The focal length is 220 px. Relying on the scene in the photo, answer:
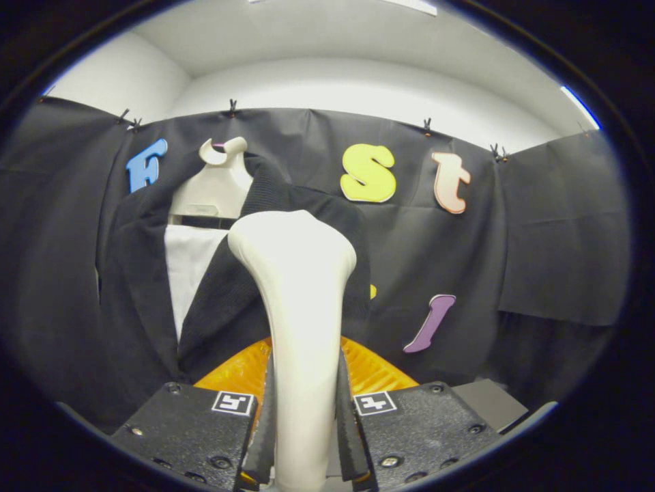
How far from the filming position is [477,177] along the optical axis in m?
0.696

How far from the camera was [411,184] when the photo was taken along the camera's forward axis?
700 mm

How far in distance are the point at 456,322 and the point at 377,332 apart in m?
0.345

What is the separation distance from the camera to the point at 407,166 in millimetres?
700

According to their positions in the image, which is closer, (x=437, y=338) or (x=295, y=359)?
(x=295, y=359)

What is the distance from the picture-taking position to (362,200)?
69.3 centimetres

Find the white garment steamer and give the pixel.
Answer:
[297, 287]

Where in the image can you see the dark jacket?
(140,287)

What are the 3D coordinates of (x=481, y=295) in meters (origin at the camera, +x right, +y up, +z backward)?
(0.624, -0.221, -0.699)

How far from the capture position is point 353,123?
2.266 feet

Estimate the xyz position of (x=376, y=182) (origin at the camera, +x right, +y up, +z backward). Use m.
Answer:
(0.165, 0.243, -0.693)

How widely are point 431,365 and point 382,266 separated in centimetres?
56.6

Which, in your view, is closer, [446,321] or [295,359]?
[295,359]

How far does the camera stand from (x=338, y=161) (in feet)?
2.262

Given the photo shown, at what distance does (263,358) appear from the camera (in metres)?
0.100

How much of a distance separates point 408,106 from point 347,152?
42.1 cm

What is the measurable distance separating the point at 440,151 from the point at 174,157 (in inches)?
41.29

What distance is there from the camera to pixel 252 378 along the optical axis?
3.14 inches
